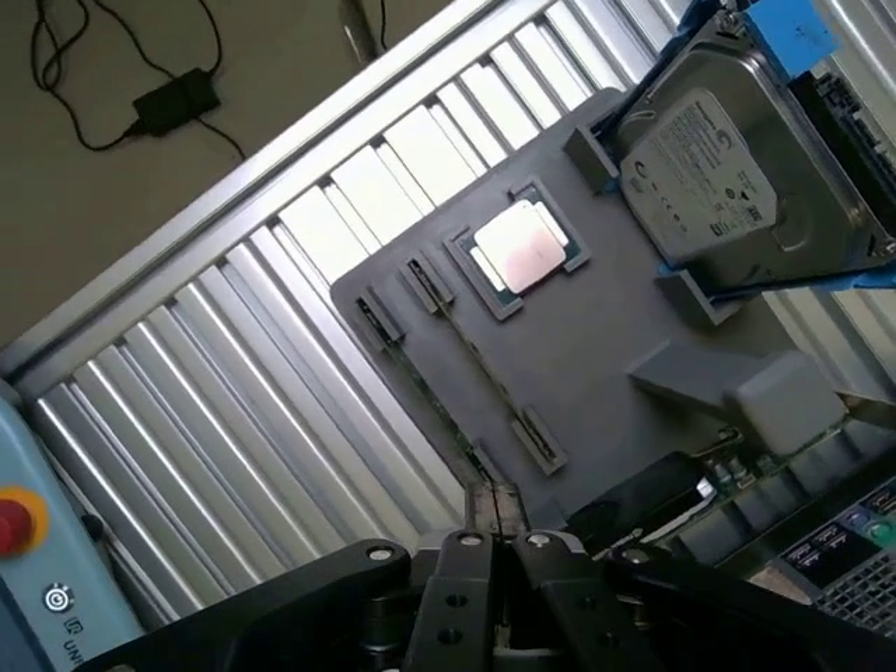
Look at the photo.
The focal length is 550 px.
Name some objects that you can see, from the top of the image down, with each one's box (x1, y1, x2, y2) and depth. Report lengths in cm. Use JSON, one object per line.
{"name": "silver hard drive", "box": [602, 14, 893, 290], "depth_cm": 21.4}
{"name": "black power adapter", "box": [133, 69, 220, 137], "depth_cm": 115.9}
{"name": "gray plastic tray", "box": [332, 91, 794, 528], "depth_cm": 32.2}
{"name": "CPU processor", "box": [470, 200, 568, 294], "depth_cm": 30.6}

